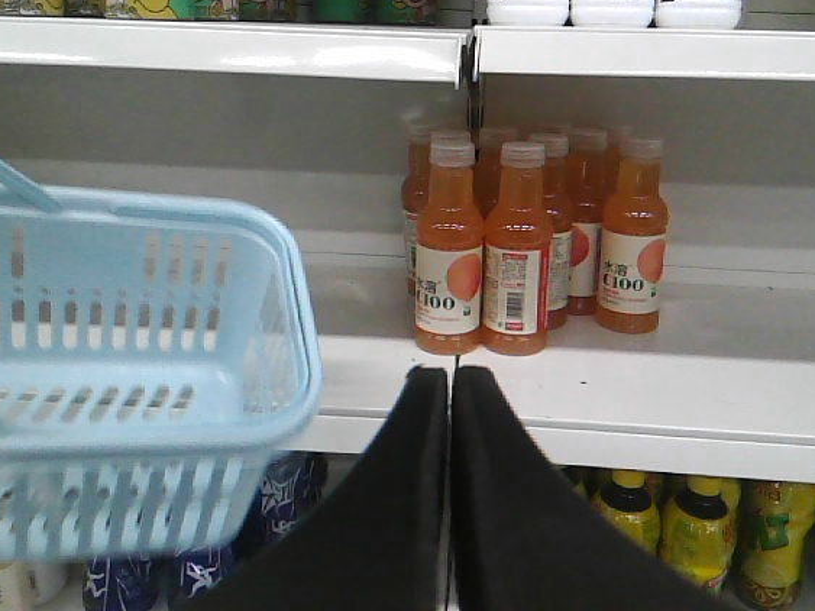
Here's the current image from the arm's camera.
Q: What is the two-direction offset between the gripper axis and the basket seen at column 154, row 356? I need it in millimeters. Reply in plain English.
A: Aligning the claw with the basket seen at column 154, row 356 in gripper coordinates takes 199 millimeters left and 183 millimeters down.
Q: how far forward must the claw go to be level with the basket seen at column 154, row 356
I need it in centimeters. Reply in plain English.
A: The remaining forward travel before the fingers are even with the basket seen at column 154, row 356 is 33.8 centimeters.
